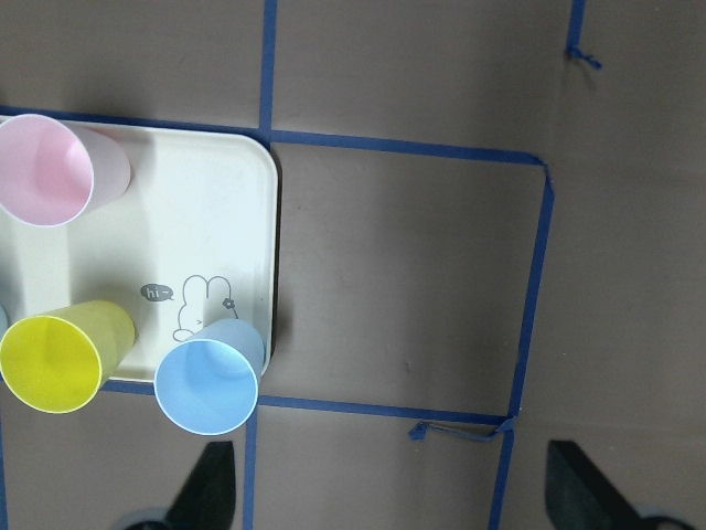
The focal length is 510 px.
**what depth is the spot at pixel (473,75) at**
41.1 centimetres from the camera.

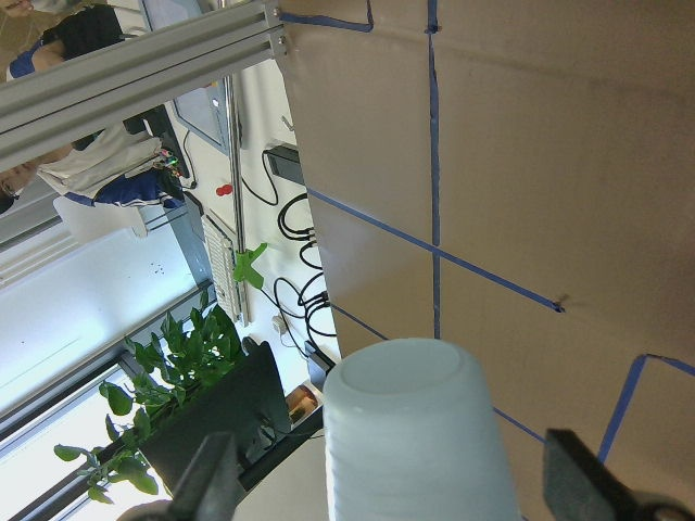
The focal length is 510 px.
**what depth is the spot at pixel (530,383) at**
61.7 centimetres from the camera.

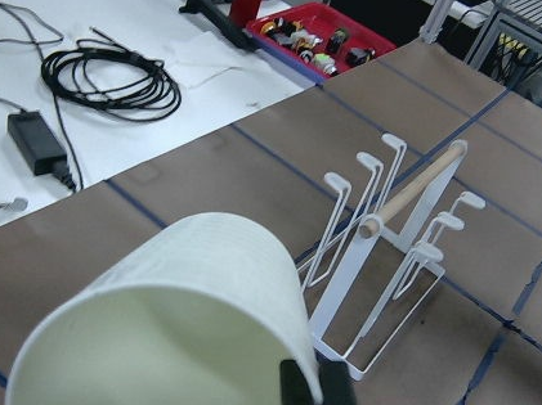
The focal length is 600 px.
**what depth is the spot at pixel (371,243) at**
54.5 centimetres from the camera.

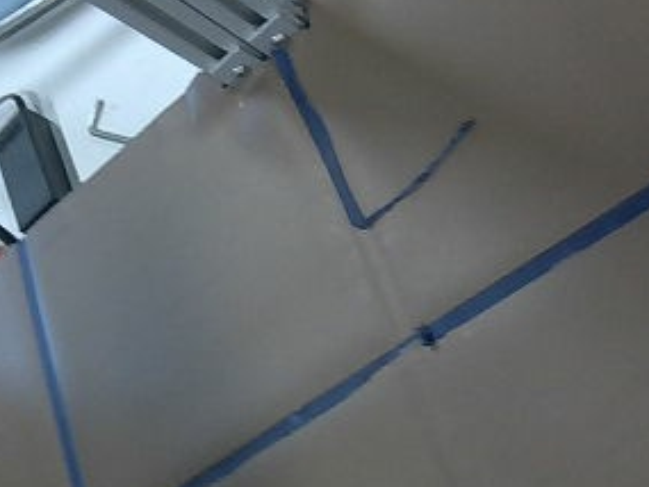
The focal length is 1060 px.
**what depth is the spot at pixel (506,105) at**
54.5 centimetres from the camera.

